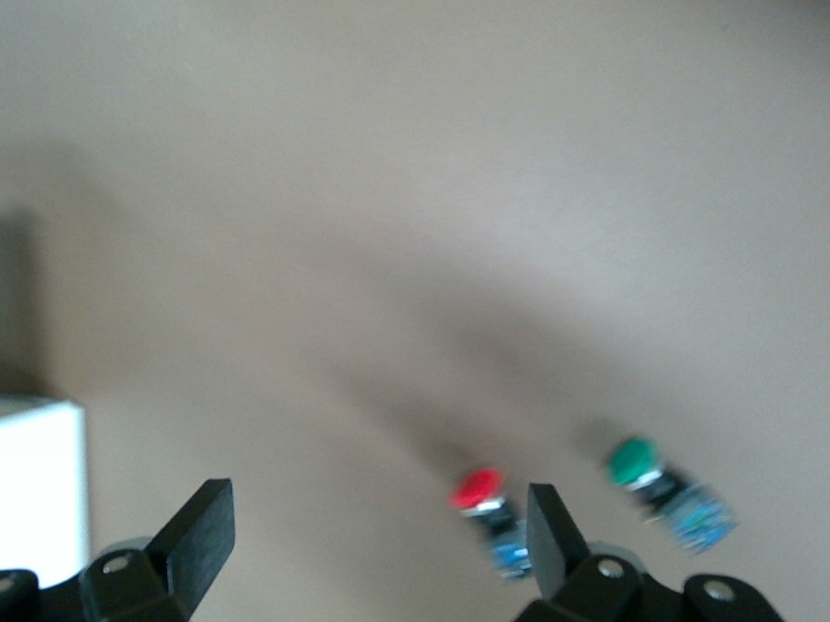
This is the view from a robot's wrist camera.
viewer distance to the green-capped button near (634, 460): 34.6 centimetres
the green-capped button near (634, 460) L/R: right
